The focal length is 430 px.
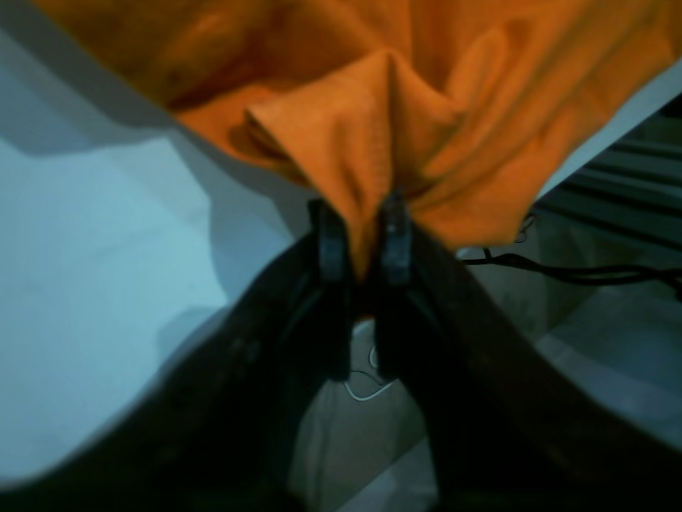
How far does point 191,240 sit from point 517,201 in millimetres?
102

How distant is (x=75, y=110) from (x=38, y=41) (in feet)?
0.045

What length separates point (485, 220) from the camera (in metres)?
0.138

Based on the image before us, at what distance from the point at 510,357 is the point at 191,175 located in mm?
84

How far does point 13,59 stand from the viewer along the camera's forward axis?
0.289ft

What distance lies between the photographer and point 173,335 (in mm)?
120

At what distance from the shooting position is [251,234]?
0.120 meters

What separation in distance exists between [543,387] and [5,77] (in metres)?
0.112

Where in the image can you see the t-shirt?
[368, 147]

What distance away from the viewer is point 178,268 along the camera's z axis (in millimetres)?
115

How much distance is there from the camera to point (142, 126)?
0.101 metres

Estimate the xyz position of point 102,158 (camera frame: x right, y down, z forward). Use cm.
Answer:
(-5.3, -2.2, 10.0)

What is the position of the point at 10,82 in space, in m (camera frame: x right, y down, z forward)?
(-0.065, -0.034, 0.089)

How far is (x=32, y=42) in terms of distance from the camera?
0.291 ft

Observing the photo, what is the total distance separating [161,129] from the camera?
0.103 meters
